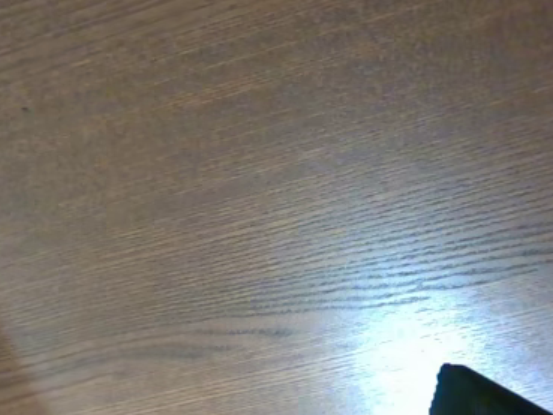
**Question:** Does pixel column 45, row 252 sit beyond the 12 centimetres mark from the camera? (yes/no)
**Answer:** Yes.

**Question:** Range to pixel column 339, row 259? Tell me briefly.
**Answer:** 26.6 centimetres, roughly.

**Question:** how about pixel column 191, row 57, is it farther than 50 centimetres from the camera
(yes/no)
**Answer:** No.

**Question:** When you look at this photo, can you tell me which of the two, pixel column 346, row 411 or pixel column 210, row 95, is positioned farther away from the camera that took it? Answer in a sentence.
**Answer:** That would be pixel column 346, row 411.

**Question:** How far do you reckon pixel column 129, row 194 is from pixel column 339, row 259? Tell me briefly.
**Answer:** Just about 11.6 centimetres.

